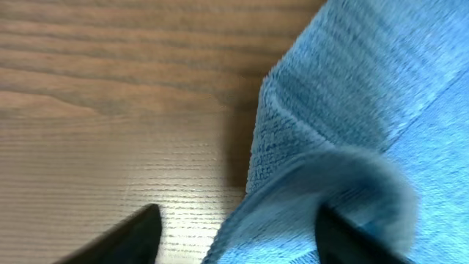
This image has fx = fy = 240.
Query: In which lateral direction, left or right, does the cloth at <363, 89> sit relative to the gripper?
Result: Right.
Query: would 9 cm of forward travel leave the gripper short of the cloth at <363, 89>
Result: No.
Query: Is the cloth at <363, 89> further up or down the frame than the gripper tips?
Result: Up.
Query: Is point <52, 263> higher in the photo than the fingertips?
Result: No.
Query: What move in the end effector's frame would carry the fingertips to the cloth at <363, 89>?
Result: Right 7.3 cm, up 3.5 cm, forward 6.0 cm.
